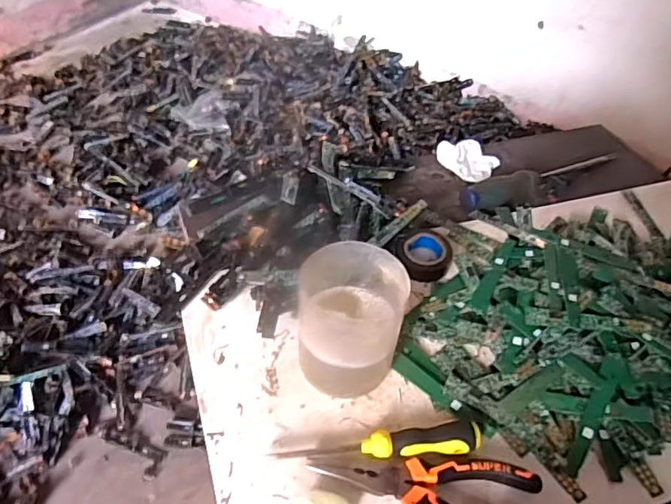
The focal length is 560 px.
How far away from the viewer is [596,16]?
1.115 m

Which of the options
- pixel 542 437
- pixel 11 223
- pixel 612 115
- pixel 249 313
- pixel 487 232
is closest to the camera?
pixel 542 437

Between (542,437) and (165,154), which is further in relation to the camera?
(165,154)

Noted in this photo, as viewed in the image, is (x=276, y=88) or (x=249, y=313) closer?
(x=249, y=313)

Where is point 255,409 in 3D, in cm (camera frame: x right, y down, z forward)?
(-5.9, 11.7, 41.1)

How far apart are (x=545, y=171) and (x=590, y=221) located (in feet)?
0.295

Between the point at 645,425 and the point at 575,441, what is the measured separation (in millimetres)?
59

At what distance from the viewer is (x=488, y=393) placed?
43.1 centimetres

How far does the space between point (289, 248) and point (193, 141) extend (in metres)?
0.869

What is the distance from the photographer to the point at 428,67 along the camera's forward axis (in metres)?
1.371

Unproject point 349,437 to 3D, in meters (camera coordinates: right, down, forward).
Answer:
(0.010, 0.135, 0.404)

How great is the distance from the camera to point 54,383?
0.832 metres

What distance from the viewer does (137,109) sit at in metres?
1.284

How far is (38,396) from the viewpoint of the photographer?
31.59 inches

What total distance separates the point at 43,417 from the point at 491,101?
1115mm

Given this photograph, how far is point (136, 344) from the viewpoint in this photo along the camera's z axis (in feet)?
2.981

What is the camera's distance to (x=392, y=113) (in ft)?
4.309

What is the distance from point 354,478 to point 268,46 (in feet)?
4.222

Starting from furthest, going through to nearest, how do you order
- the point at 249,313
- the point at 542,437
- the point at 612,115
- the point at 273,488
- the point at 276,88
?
the point at 276,88 > the point at 612,115 > the point at 249,313 > the point at 542,437 > the point at 273,488

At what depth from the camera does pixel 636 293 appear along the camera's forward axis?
0.475 metres

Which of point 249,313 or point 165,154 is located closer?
point 249,313

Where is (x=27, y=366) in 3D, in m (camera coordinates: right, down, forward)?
(-0.465, 0.173, 0.839)

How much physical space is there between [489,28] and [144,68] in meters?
0.840
